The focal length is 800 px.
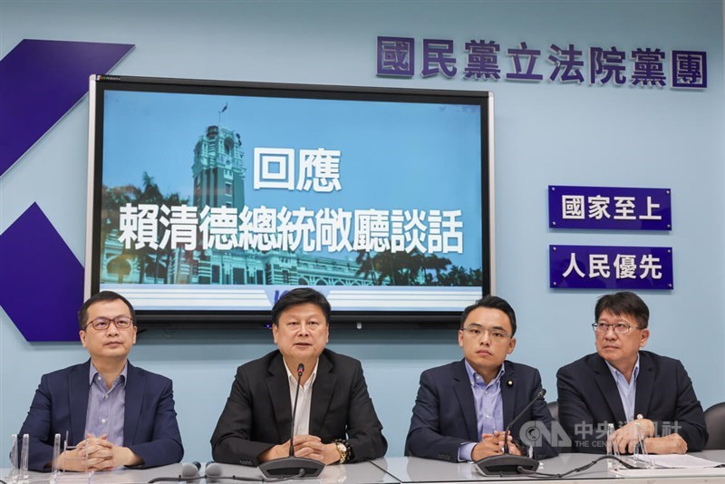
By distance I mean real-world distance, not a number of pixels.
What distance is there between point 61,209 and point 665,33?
323cm

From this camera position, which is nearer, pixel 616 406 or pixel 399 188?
pixel 616 406

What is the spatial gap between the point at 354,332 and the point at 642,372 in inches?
52.7

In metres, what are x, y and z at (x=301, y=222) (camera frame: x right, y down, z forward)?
(-0.29, -0.09, 3.84)

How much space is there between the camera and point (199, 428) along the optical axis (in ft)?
12.5

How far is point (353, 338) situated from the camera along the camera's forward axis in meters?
3.90

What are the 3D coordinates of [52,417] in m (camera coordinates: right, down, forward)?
(-1.12, 0.63, 2.87)

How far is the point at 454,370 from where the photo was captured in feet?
10.4

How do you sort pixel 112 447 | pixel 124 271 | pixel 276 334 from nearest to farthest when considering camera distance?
pixel 112 447 → pixel 276 334 → pixel 124 271

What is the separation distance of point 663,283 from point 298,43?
224 centimetres

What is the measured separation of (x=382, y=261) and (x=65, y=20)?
191 cm

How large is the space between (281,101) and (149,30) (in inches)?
29.1

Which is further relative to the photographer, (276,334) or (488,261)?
(488,261)

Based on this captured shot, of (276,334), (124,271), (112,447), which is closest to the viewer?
(112,447)

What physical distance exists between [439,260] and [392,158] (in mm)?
552

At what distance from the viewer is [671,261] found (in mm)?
4148

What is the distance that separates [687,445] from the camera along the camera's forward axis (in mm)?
3035

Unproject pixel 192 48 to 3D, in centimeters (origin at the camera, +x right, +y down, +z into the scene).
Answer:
(-83, -95, 392)

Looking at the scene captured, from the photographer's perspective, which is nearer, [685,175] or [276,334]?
[276,334]

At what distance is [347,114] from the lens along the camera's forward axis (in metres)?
3.92

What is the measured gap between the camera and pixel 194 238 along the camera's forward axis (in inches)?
148

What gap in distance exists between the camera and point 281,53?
13.1 ft

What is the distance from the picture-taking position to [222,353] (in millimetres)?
3818
